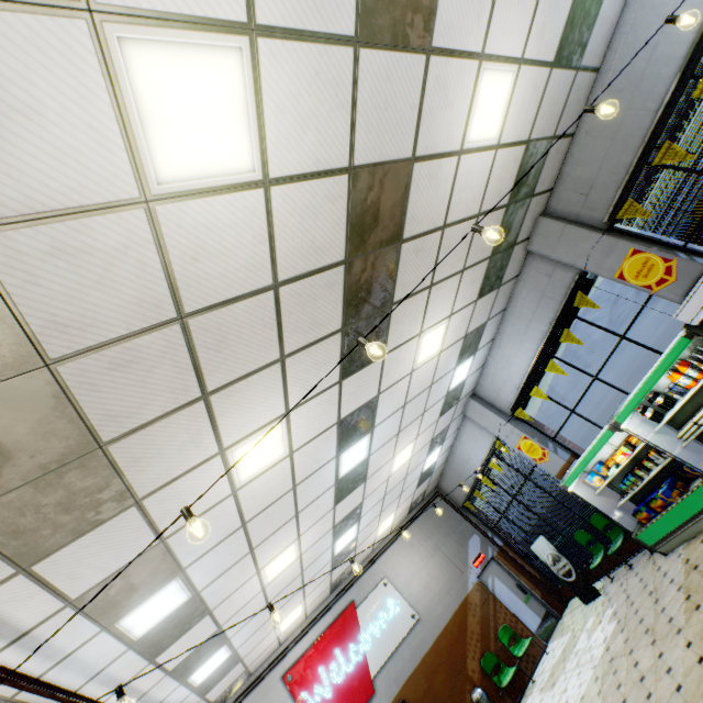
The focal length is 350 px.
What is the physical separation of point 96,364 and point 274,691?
10555 millimetres

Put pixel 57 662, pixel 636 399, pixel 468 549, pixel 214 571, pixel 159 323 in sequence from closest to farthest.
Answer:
pixel 159 323 → pixel 57 662 → pixel 214 571 → pixel 636 399 → pixel 468 549

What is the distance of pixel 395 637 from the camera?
976 cm

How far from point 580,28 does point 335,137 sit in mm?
4341

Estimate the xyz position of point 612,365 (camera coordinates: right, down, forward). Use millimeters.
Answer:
(45482, 2394, 61281)

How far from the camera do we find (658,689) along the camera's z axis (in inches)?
184

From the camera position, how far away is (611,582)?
865 cm

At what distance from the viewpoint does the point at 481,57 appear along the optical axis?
12.0 ft

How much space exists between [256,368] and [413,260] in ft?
8.16

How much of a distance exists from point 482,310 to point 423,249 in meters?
3.26

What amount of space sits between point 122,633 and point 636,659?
7.57 meters

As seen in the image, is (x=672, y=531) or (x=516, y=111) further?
(x=672, y=531)

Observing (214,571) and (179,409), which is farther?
(214,571)

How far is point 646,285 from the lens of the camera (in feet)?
19.8

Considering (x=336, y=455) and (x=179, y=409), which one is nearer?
(x=179, y=409)

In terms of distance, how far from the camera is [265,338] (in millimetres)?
3527

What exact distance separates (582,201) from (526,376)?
3.96m

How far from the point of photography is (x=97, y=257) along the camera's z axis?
2.20m

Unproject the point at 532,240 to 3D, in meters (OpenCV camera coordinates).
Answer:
(3.65, -2.26, 7.11)

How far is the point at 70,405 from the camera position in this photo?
2.54 meters

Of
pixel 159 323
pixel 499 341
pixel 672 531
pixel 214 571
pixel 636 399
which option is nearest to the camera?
pixel 159 323

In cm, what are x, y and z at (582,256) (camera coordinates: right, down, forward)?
(432, -178, 657)

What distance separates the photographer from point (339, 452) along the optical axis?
6.03m
